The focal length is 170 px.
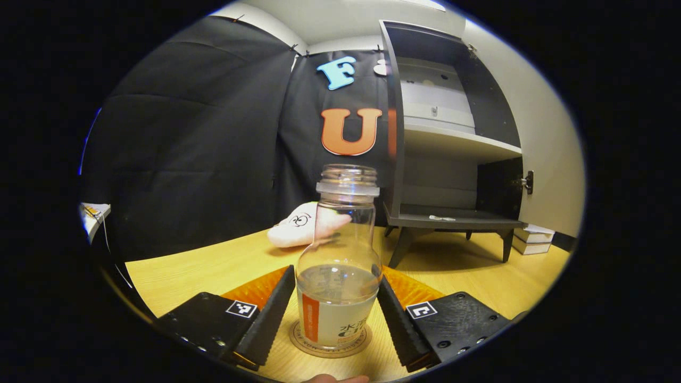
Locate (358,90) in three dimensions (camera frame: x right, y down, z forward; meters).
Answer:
(0.105, -0.629, 0.754)

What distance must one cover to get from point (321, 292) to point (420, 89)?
747 millimetres

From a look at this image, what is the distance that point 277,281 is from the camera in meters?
0.10

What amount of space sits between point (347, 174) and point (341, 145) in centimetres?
70.5

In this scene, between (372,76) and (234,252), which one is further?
(372,76)

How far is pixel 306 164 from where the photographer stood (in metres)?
0.79

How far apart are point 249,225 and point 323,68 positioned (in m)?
1.12

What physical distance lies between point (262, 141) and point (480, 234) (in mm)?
1115

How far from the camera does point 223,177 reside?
0.63 metres

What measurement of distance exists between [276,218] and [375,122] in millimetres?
730

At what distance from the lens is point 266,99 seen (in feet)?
2.32

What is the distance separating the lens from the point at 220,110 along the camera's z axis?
0.56 meters

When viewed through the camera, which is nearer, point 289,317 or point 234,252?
point 289,317

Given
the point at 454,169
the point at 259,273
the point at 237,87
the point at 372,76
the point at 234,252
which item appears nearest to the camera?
the point at 259,273

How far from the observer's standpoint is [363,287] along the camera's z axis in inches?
3.64

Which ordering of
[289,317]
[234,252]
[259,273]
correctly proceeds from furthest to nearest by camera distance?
[234,252]
[259,273]
[289,317]

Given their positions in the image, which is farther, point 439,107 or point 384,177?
point 384,177

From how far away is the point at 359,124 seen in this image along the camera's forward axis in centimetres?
74.7

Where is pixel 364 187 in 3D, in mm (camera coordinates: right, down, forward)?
(15, -4, 99)

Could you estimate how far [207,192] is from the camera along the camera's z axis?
0.58 meters

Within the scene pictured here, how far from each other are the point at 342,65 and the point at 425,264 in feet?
3.90

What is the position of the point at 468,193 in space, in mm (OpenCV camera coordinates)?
(454, 2, 471)

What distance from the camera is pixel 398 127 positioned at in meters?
0.29
